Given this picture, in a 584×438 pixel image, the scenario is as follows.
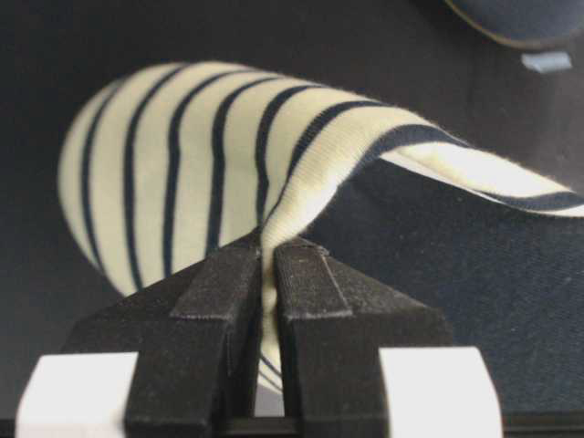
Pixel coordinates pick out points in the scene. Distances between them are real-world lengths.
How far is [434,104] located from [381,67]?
0.086 ft

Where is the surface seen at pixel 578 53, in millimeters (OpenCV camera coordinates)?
(119, -65, 231)

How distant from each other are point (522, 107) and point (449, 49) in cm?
3.7

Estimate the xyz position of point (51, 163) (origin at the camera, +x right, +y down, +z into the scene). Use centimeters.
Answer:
(-9.5, -2.1, 23.9)

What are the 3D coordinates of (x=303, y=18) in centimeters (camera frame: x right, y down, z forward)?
(0.9, -7.8, 23.0)

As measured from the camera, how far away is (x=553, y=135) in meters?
0.229

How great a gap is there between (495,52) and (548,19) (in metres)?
0.023

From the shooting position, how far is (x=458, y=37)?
0.752 ft

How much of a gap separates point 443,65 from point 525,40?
3.2cm

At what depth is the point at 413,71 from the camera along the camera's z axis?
0.233 metres

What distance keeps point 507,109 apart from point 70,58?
17.4 centimetres

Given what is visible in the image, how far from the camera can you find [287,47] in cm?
23.3

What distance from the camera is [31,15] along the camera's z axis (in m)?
0.224

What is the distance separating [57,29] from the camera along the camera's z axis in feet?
0.740

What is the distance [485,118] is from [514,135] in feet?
0.043

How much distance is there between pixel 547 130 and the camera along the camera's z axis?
9.02 inches

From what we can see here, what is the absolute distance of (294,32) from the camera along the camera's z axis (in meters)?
0.232

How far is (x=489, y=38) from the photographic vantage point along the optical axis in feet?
0.750
